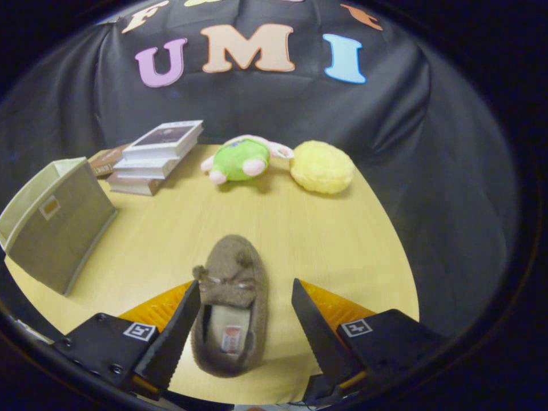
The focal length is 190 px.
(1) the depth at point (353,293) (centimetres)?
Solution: 26.5 cm
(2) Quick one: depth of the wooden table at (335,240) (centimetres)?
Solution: 35.4 cm
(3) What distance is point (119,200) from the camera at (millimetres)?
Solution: 365 mm
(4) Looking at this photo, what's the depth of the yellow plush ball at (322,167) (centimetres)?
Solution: 41.7 cm
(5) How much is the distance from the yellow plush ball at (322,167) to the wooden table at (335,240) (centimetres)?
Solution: 18.9 cm
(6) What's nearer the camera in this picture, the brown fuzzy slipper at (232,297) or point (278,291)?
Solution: The brown fuzzy slipper at (232,297)
